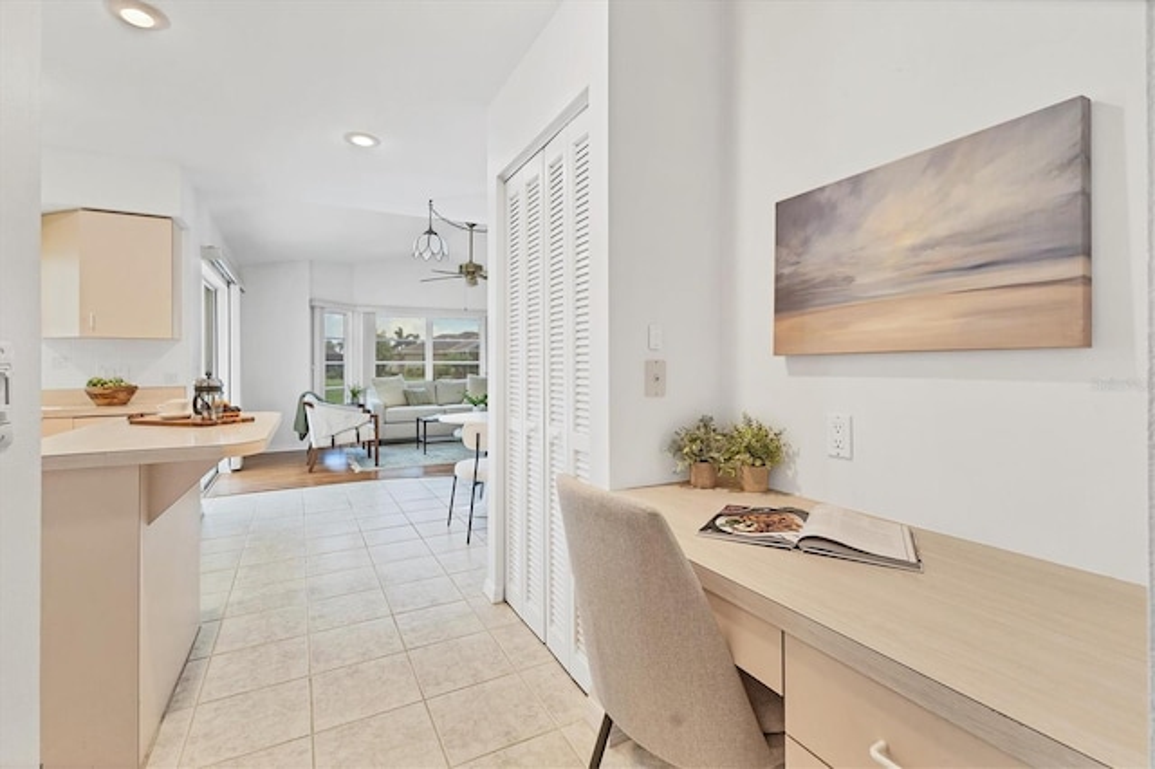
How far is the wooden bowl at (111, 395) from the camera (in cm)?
352.9
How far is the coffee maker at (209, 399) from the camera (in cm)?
215.6
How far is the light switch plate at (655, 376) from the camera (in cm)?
168.2
